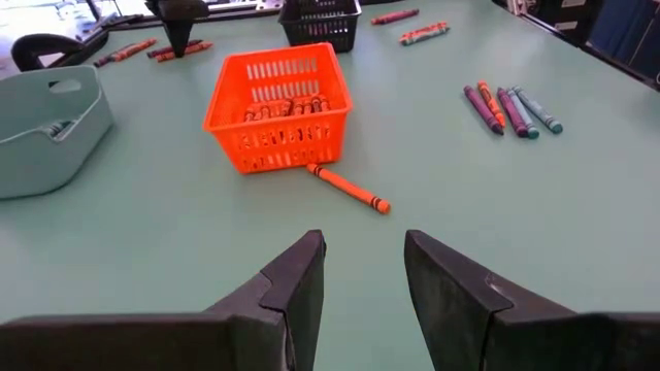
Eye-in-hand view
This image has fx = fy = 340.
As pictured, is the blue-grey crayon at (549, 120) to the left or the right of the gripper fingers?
right
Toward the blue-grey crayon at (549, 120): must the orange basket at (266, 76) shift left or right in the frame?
right
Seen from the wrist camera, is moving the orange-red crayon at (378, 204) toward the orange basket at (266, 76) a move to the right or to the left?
left
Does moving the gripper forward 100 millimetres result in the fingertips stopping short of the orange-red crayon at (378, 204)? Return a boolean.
true
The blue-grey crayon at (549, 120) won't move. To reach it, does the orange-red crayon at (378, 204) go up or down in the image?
up
